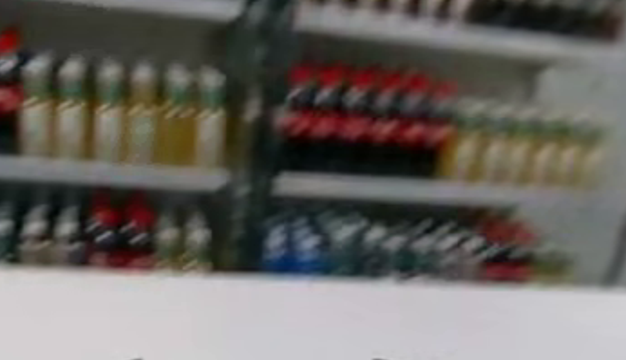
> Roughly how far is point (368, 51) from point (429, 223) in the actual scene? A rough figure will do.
Somewhere around 49 centimeters.
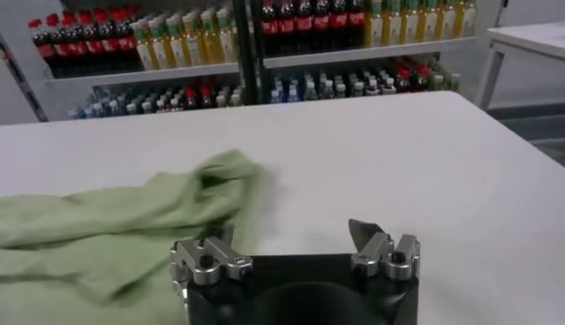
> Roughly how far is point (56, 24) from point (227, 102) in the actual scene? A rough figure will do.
Somewhere around 77 centimeters.
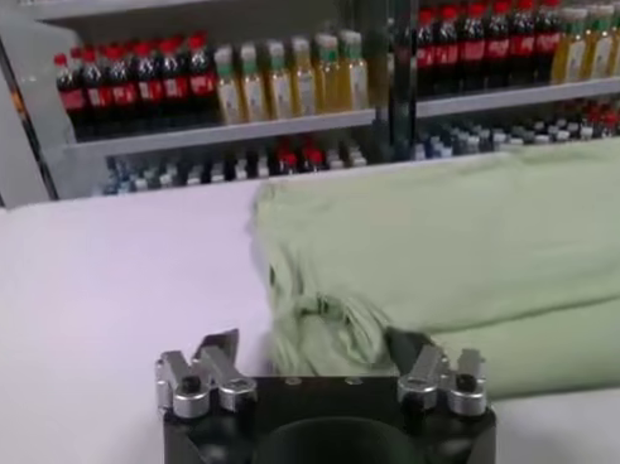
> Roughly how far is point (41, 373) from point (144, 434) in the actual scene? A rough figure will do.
Somewhere around 10 centimeters.
